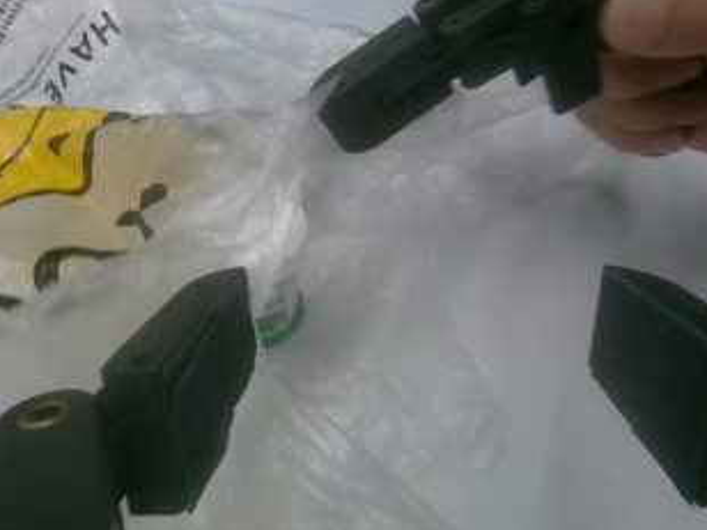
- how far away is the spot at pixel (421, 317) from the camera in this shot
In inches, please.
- It's roughly 8.6 in from the lens.
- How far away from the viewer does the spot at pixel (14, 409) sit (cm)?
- Around 6.3 cm.
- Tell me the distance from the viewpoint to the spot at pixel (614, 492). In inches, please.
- The camera is 7.2 in from the spot at pixel (614, 492).
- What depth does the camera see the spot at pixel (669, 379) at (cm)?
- Somewhere near 7.7 cm.
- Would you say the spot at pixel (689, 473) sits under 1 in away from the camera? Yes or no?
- No
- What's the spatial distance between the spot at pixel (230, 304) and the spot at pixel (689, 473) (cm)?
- ~7.8 cm
